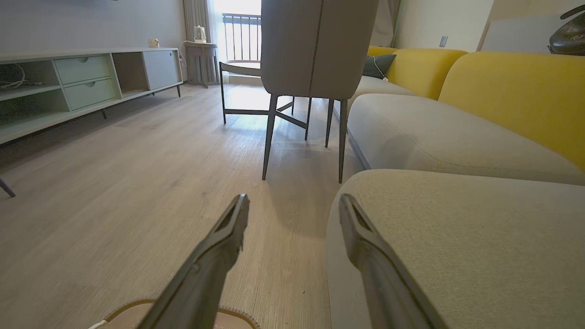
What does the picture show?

A living room seen from near the floor, with a yellow and beige sofa on the right, a chair in the middle, a low cabinet on the left and two dark gripper fingers in front.

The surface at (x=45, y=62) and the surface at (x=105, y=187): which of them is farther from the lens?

The surface at (x=45, y=62) is deeper.

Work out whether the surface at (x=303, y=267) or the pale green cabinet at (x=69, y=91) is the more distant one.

That's the pale green cabinet at (x=69, y=91).

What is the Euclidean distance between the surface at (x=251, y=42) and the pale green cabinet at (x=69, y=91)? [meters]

Just about 2.88 m.

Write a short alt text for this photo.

A low view through a gripper of a living room with a chair, a sofa and a low cabinet.

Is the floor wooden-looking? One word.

Yes

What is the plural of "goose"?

Geese

